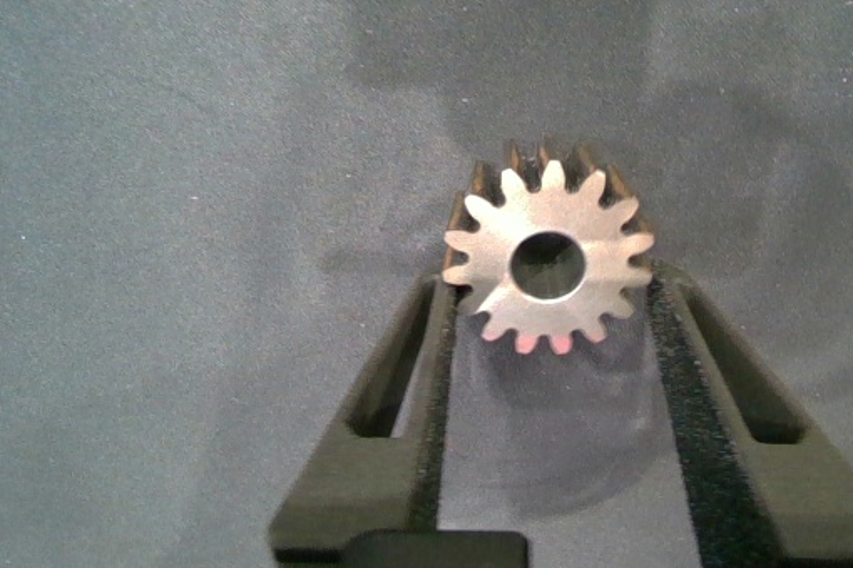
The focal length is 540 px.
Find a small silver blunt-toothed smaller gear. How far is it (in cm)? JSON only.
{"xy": [549, 263], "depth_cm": 12.6}
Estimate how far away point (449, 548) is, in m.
0.062
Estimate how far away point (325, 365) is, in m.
0.151
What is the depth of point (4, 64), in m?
0.113
